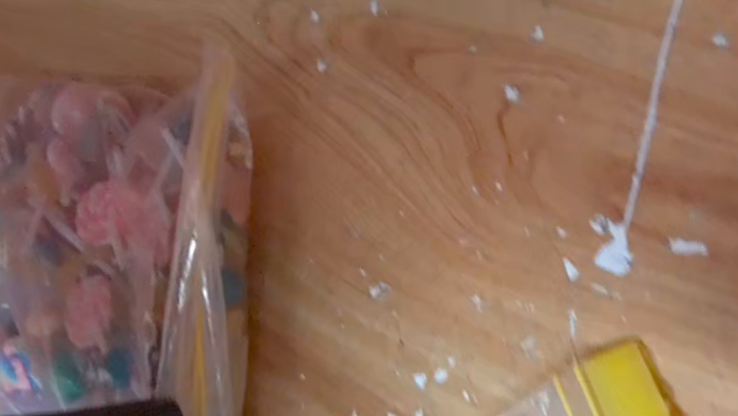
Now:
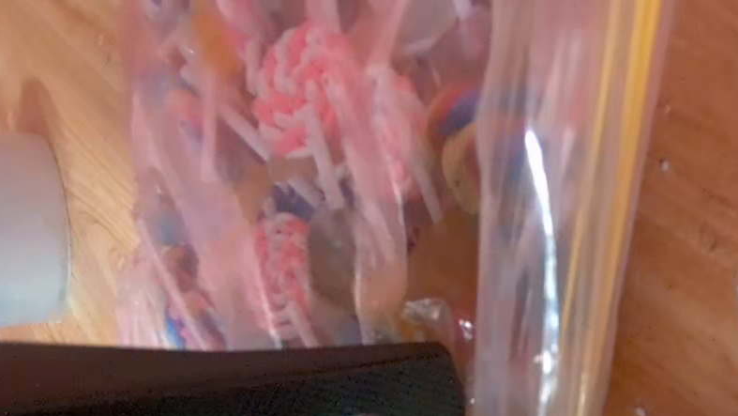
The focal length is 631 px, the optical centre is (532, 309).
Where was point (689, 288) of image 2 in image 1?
[316, 313]
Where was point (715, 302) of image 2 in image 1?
[326, 318]
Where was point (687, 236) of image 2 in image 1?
[315, 290]
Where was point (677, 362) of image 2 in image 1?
[312, 348]
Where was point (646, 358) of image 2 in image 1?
[300, 349]
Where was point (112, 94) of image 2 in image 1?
out of view
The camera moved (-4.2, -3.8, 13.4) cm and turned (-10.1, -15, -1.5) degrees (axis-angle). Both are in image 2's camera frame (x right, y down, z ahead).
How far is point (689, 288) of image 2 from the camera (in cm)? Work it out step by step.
Same point in image 1: (316, 313)
Lens distortion: small
With the camera's turn undone = (316, 313) rotated by (10.1, 15, 1.5) degrees = (489, 199)
Shift in x = 489 - 689 = -200 px
Pixels from centre = 489 - 532 = -43 px
Depth = (focal length · move right - pixels from centre · move ahead) / shift = (631 · (-4.2) - (-43) · 13.4) / (-200) = (-2650.2 - (-576.2)) / (-200) = -2074 / (-200) = 10.4 cm
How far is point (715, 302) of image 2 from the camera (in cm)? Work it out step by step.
Same point in image 1: (326, 318)
Lens distortion: small
With the camera's turn undone = (326, 318) rotated by (10.1, 15, 1.5) degrees = (498, 204)
Shift in x = 498 - 715 = -217 px
Pixels from centre = 498 - 532 = -34 px
Depth = (focal length · move right - pixels from centre · move ahead) / shift = (631 · (-4.2) - (-34) · 13.4) / (-217) = (-2650.2 - (-455.6)) / (-217) = -2194.6 / (-217) = 10.1 cm
